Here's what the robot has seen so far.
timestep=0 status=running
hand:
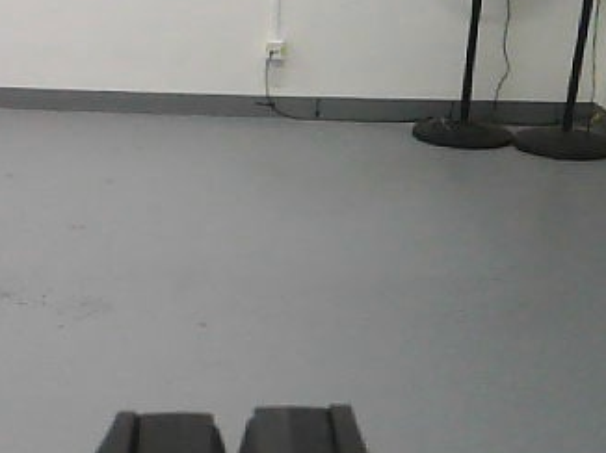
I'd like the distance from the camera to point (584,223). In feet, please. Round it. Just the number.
10
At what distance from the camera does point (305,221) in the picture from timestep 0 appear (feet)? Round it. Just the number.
9
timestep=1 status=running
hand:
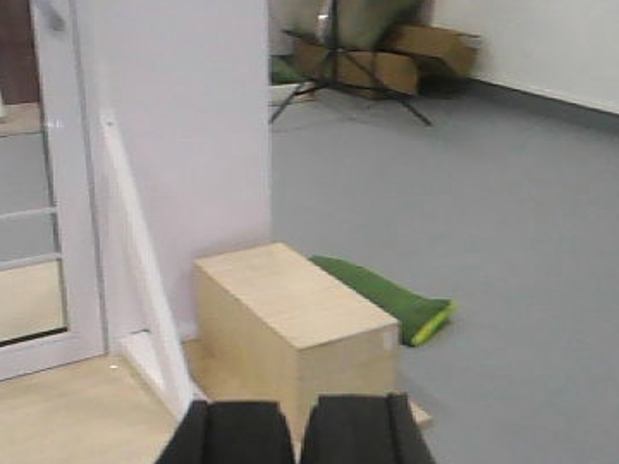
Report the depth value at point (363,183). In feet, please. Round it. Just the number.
11
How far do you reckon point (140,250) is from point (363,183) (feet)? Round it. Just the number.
5
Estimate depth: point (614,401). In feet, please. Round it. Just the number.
6
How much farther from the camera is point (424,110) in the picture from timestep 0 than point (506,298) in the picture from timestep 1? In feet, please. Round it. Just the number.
6
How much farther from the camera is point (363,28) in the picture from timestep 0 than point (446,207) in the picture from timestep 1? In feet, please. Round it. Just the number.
3
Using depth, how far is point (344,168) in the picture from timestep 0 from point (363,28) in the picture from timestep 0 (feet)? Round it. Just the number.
3
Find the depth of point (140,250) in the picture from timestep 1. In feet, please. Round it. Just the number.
6
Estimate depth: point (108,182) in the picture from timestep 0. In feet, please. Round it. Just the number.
10
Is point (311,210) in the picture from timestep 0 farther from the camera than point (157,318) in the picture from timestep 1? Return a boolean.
True
